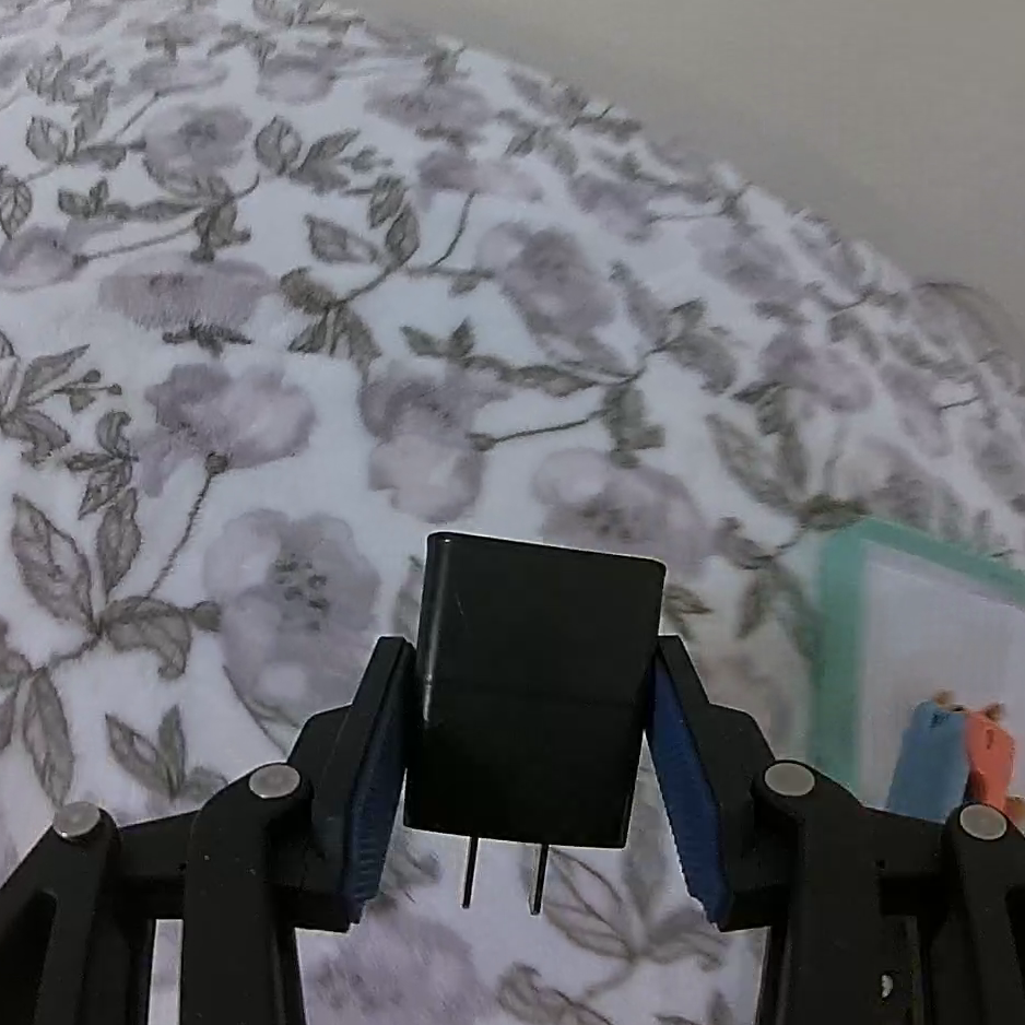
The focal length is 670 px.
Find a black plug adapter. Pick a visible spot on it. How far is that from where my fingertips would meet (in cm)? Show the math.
Where the fingertips would meet: at (521, 658), depth ≈ 13.1 cm
Black plug adapter: at (534, 641), depth ≈ 10.4 cm
Forward = object depth - fingertip depth = 10.4 - 13.1 = -2.7 cm
Right of the fingertips ≈ 0.2 cm
Down from the fingertips ≈ -1.0 cm
Total distance = √(forward² + right² + down²) = √((-2.7)² + 0.2² + (-1.0)²) = 2.9 cm
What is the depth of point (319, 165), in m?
0.306
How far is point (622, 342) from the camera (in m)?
0.302
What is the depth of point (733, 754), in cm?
7.9
